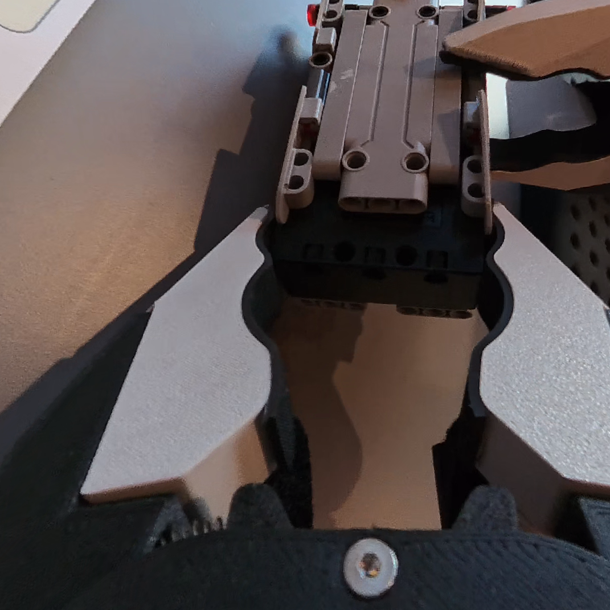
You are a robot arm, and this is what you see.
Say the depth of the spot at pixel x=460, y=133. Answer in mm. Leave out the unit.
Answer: 116
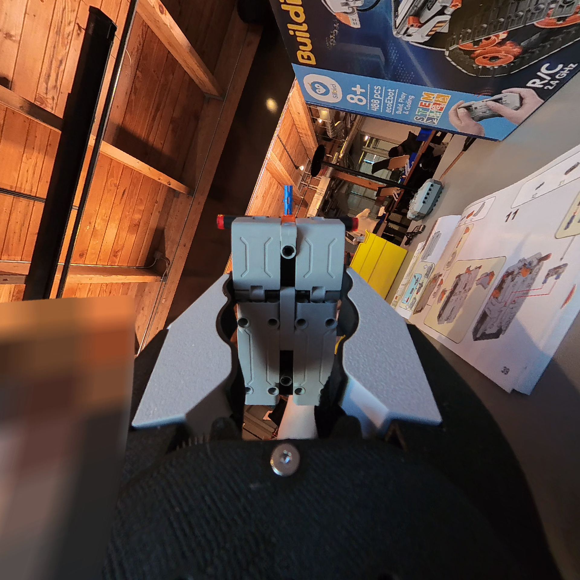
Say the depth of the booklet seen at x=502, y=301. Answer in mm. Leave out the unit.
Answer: 131
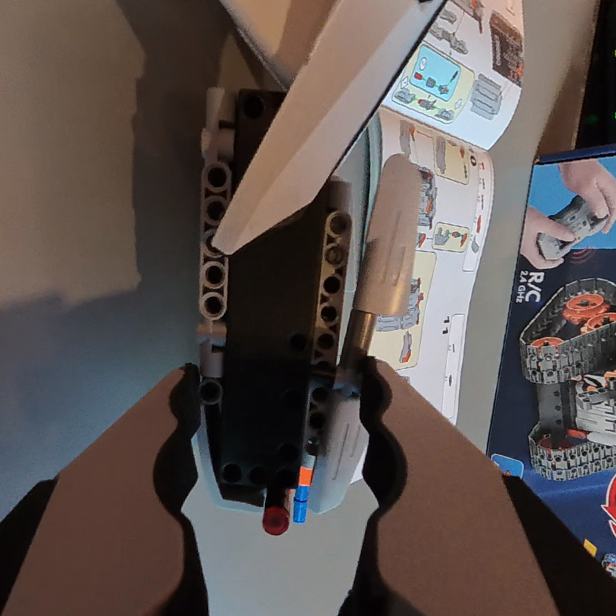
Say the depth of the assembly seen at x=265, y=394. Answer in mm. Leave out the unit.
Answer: 140
